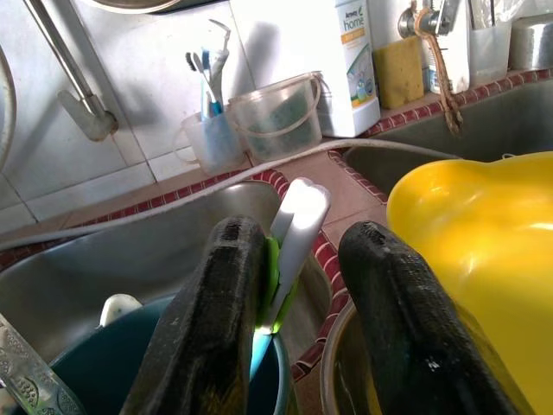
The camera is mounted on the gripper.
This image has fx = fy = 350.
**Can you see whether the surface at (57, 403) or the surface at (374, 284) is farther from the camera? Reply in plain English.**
Looking at the surface at (57, 403) and the surface at (374, 284), the one further back is the surface at (57, 403).

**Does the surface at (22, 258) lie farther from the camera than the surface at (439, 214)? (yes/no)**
Yes

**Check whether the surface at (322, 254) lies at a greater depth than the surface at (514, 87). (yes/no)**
No

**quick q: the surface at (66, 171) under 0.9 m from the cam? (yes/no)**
Yes

